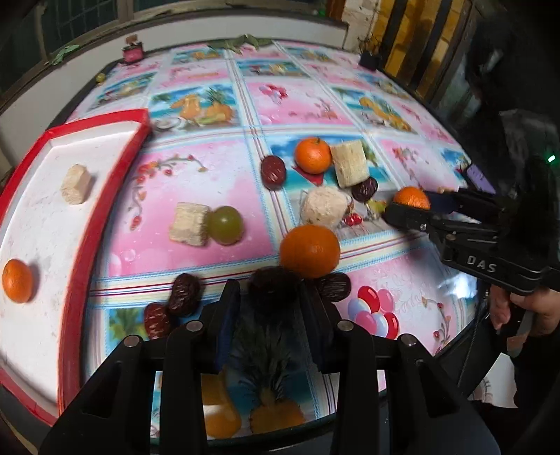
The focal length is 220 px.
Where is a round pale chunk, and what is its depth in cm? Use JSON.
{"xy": [324, 209], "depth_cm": 14.3}
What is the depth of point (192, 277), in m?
0.119
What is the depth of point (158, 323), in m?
0.099
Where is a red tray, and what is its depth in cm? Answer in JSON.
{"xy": [105, 195], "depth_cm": 12.5}
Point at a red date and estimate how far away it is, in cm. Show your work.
Location: (273, 172)
Edge pixels: (260, 172), (286, 172)
Size in the image = 286 - 260 = 26 px
Actual size: about 2.1 cm
Distance = focal length * actual size / size in the image = 220 * 2.1 / 26 = 17.8 cm
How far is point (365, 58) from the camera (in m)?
0.427
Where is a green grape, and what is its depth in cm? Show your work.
Location: (226, 224)
Edge pixels: (220, 206), (230, 245)
Size in the image = sqrt((230 - 220)^2 + (245 - 206)^2) = 40 px
Actual size: about 2.6 cm
Distance = focal length * actual size / size in the image = 220 * 2.6 / 40 = 14.3 cm
